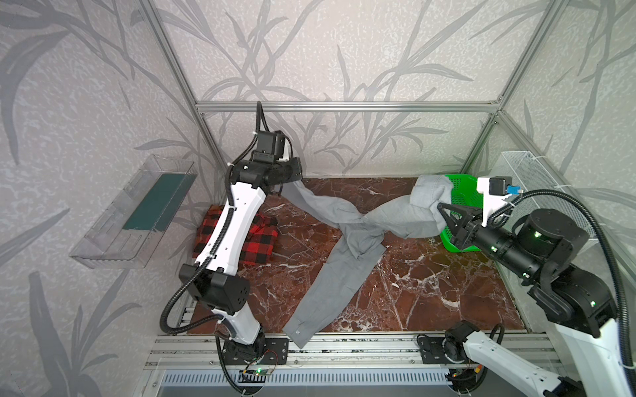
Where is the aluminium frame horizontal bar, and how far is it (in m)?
(200, 105), 0.964 m
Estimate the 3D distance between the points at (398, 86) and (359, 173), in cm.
48.0
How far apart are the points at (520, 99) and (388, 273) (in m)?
0.81
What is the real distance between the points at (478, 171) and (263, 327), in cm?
112.5
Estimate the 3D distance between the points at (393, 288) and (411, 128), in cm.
68.3
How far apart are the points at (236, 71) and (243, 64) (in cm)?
4.0
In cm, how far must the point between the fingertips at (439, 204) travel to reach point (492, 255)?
14.5
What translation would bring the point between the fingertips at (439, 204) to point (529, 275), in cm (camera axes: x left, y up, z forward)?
-8.5, -11.3, -14.7
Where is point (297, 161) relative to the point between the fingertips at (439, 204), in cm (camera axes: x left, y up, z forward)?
33.9, 12.0, 13.7
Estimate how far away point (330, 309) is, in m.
0.84
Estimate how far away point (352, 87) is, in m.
0.94
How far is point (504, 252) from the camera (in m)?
0.43
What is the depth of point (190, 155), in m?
0.99
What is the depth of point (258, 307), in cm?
84.7
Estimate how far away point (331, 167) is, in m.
1.25
